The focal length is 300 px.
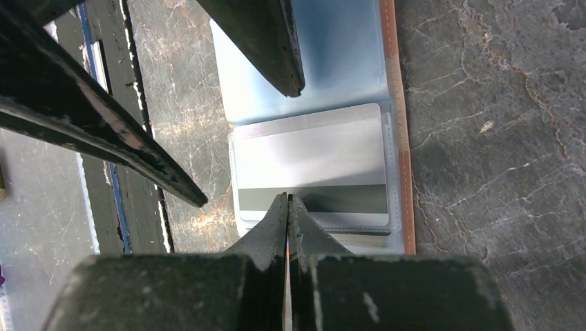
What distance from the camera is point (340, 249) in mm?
81

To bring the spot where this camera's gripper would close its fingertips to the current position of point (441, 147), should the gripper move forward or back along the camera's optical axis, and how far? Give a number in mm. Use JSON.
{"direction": "back", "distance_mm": 18}

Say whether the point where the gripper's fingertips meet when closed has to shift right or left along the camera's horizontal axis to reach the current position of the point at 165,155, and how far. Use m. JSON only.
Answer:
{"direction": "left", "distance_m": 0.036}

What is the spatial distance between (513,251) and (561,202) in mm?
26

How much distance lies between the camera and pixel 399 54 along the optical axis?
0.137 m

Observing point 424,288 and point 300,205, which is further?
point 300,205

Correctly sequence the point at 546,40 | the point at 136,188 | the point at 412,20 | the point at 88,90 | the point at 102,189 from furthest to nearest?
the point at 102,189 > the point at 136,188 > the point at 412,20 > the point at 546,40 > the point at 88,90

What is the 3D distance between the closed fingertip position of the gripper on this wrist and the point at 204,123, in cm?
9.7

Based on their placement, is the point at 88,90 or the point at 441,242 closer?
the point at 88,90

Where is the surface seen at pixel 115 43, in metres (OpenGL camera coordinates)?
(-0.154, 0.108, -0.258)

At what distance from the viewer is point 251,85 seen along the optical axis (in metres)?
0.165

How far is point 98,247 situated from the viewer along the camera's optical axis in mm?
306

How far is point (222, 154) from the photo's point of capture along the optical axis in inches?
8.00

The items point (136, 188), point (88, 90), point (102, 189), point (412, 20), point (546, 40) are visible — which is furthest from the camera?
point (102, 189)

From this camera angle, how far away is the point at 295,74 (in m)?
0.125

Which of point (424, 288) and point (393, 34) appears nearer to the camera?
point (424, 288)

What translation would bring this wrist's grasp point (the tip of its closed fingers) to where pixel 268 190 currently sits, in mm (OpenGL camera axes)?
(-11, 4, -10)

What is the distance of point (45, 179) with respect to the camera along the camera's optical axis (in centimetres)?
36.2

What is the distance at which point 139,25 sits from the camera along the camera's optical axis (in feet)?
0.782

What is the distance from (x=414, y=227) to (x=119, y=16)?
0.278 m

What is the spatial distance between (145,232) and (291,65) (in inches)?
8.46

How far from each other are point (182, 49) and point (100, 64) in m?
0.116

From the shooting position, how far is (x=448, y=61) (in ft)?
0.416

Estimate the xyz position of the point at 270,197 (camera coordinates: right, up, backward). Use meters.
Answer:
(-0.011, -0.016, -0.159)

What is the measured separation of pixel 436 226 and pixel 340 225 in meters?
0.044

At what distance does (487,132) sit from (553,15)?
0.149 ft

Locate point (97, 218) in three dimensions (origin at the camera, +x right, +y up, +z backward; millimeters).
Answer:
(-197, -52, -300)
